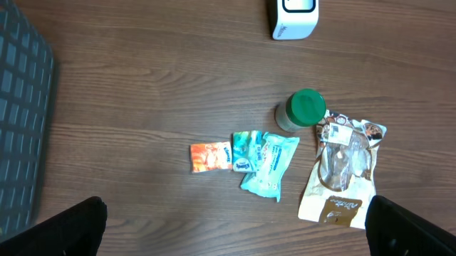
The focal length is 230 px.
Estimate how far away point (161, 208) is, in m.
0.417
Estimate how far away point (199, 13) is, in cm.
49.9
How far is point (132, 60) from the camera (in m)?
0.458
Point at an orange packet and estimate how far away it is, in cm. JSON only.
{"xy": [210, 156], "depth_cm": 41.6}
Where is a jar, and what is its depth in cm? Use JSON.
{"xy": [306, 107], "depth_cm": 40.3}
